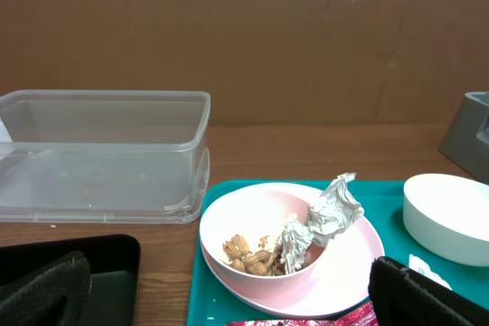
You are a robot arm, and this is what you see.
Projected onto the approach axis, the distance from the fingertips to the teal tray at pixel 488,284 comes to 130 millimetres.
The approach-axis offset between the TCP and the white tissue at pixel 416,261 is 141 millimetres.
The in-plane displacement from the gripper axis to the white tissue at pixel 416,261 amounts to 179 millimetres to the right and 136 millimetres down.
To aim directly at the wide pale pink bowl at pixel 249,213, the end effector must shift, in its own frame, down.
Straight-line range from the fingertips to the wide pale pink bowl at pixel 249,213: 237 millimetres.
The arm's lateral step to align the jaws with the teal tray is 248 millimetres to the right.
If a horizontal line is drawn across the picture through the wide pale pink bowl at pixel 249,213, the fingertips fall below it.
